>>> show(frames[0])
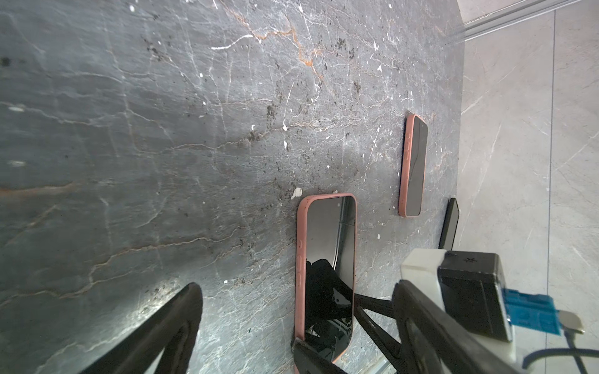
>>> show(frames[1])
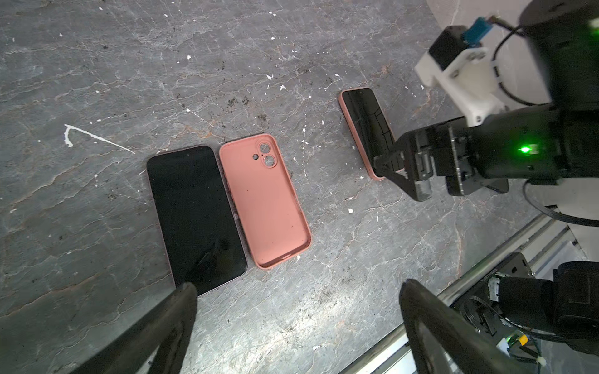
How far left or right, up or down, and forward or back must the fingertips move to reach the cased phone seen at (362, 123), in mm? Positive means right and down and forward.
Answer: (108, -8, 281)
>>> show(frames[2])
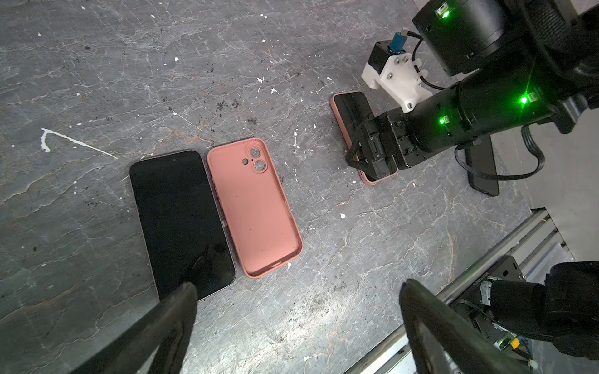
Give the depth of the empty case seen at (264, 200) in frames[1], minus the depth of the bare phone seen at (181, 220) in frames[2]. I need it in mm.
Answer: 40
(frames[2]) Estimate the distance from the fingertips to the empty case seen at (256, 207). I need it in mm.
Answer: 171
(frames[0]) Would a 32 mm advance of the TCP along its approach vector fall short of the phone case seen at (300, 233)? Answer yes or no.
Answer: Yes.
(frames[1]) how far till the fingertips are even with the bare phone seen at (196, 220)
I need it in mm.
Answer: 126
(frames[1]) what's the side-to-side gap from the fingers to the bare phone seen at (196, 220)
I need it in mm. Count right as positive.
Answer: -111
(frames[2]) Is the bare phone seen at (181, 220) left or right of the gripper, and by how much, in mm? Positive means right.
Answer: -123
